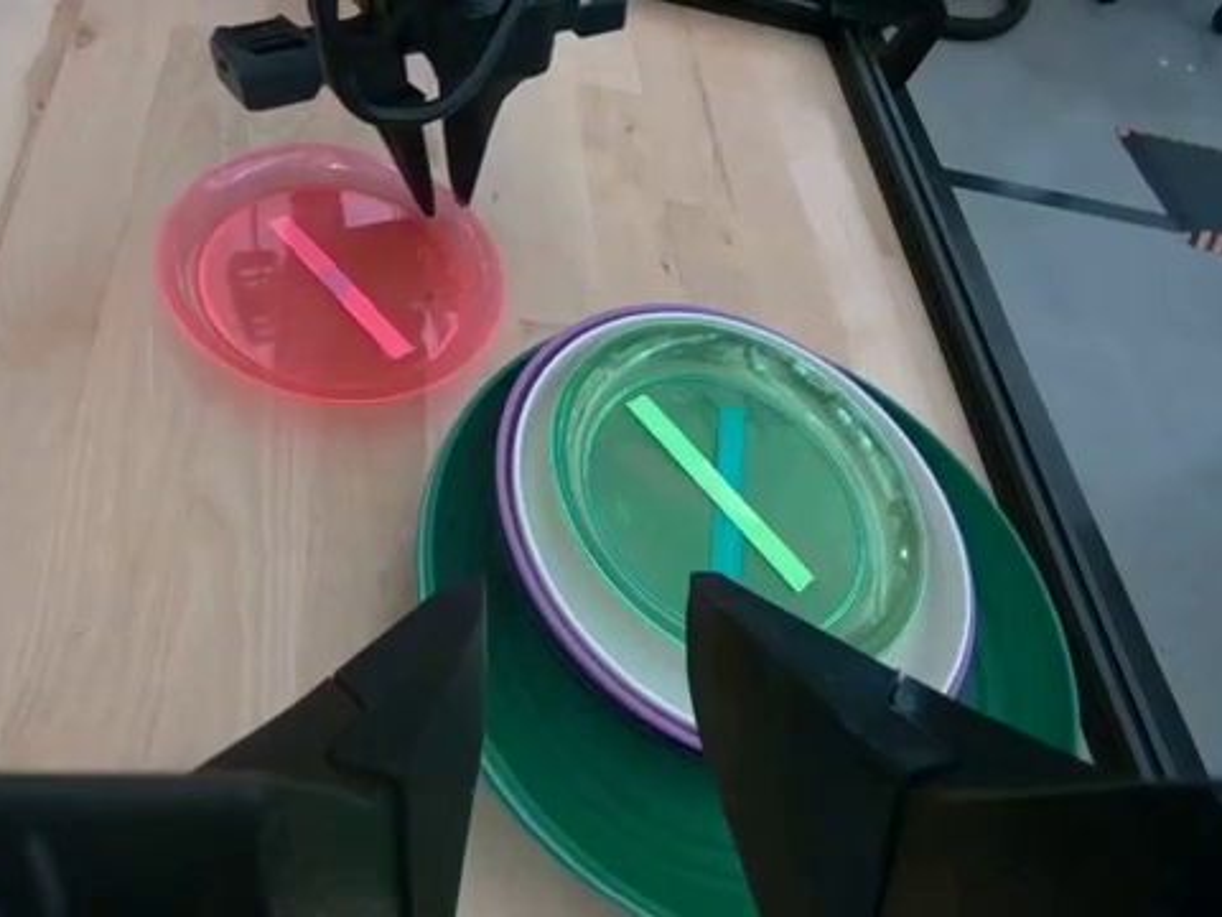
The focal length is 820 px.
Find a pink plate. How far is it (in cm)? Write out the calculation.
Position in the image: (332, 268)
Endpoints: (175, 203), (482, 346)
Apparent span = √((482 − 175)² + (346 − 203)²) = 339 px
True span ≈ 15.8 cm
Distance from the camera = focal length × true span / apparent span = 820 × 15.8 / 339 = 38.2 cm
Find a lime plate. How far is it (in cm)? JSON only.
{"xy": [729, 485], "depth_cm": 32.3}
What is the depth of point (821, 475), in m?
0.34
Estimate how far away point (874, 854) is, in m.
0.06
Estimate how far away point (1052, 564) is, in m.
0.39
